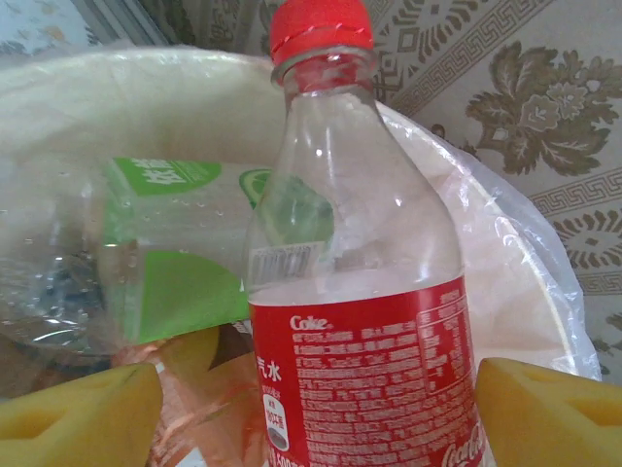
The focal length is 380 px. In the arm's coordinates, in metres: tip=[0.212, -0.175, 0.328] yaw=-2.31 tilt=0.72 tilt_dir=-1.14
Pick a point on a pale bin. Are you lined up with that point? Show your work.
Pale bin: pixel (505, 254)
Going straight down, the gripper lands at: (318, 377)
Error right in the picture ≈ 0.091 m
Error up in the picture ≈ 0.038 m
Picture right, in the arm's axes = (cos(yaw), sin(yaw)) = (cos(-2.31), sin(-2.31)) = (-0.674, -0.739)
Picture up, in the arm's axes = (-sin(yaw), cos(yaw)) = (0.739, -0.674)
Move = error right · picture right + error up · picture up = 0.091 · (-0.674, -0.739) + 0.038 · (0.739, -0.674) = (-0.033, -0.093) m
Target = tip + move = (0.212, -0.175) + (-0.033, -0.093) = (0.179, -0.268) m
Length of the move = √((-0.033)² + (-0.093)²) = 0.099 m
Lined up (within 0.02 m)? 0.099 ≥ 0.02, so no
